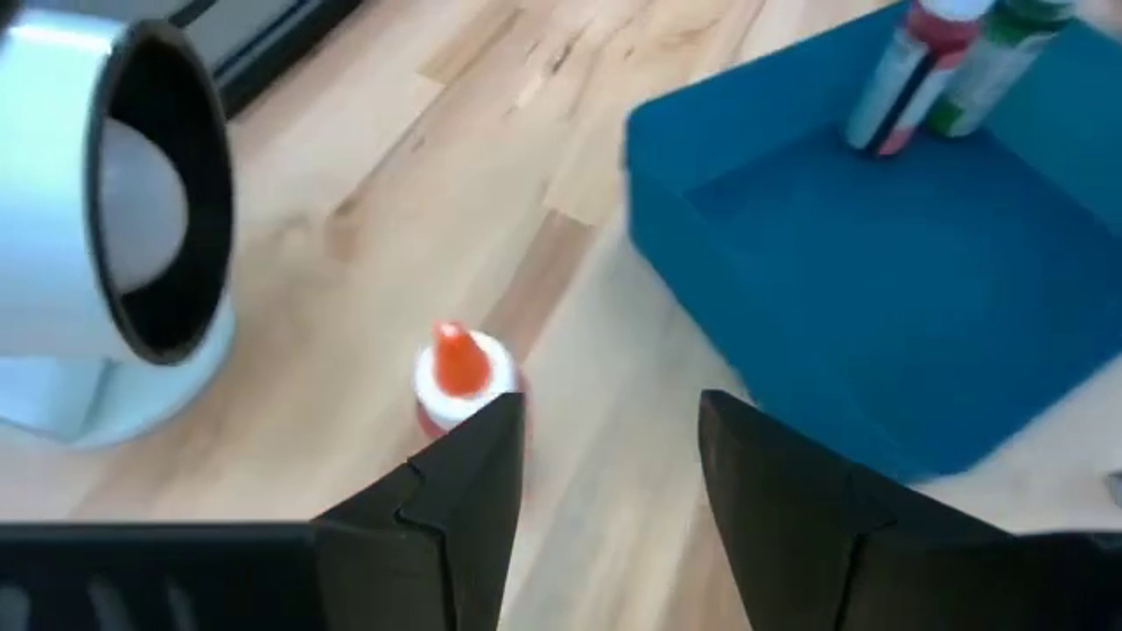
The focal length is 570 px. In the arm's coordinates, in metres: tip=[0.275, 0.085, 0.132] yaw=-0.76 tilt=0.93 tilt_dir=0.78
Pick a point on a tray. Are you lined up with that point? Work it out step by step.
Tray: at (898, 286)
Going straight down, the gripper lands at: (580, 559)
Offset right in the image ~ 0.165 m
Offset up in the image ~ 0.129 m
Image right, in the arm's axes = (cos(yaw), sin(yaw)) = (cos(-0.76), sin(-0.76)) = (0.725, -0.689)
Image up, in the arm's axes = (-sin(yaw), cos(yaw)) = (0.689, 0.725)
Move = offset right * image right + offset up * image up = 0.165 * (0.725, -0.689) + 0.129 * (0.689, 0.725) = (0.209, -0.020) m
New position = tip + move = (0.275, 0.085) + (0.209, -0.020) = (0.484, 0.065) m
Distance to move = sqrt(0.209**2 + (-0.020)**2) = 0.210 m
Lined up (within 0.02 m)? 0.210 >= 0.02, so no
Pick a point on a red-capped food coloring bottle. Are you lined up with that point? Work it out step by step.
Red-capped food coloring bottle: at (937, 34)
Going straight down, the gripper lands at: (580, 559)
Offset right in the image ~ 0.166 m
Offset up in the image ~ 0.213 m
Image right, in the arm's axes = (cos(yaw), sin(yaw)) = (cos(-0.76), sin(-0.76)) = (0.725, -0.689)
Image up, in the arm's axes = (-sin(yaw), cos(yaw)) = (0.689, 0.725)
Move = offset right * image right + offset up * image up = 0.166 * (0.725, -0.689) + 0.213 * (0.689, 0.725) = (0.267, 0.040) m
New position = tip + move = (0.275, 0.085) + (0.267, 0.040) = (0.542, 0.125) m
Distance to move = sqrt(0.267**2 + 0.040**2) = 0.270 m
Lined up (within 0.02 m)? 0.270 >= 0.02, so no
